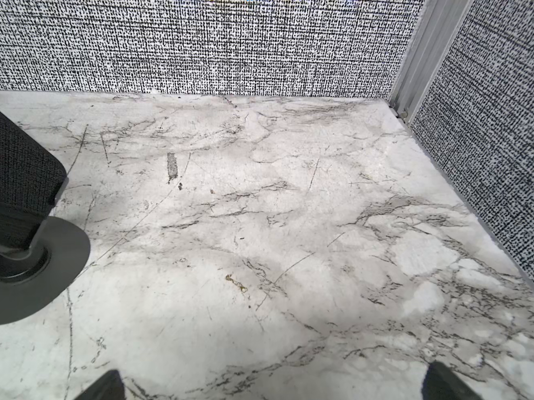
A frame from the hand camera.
Is the left half of the image free of the part of the black disc-based stand at (x=19, y=276)?
no
Is the black disc-based stand at (x=19, y=276)'s pixel x-coordinate greater than half the image width?
no
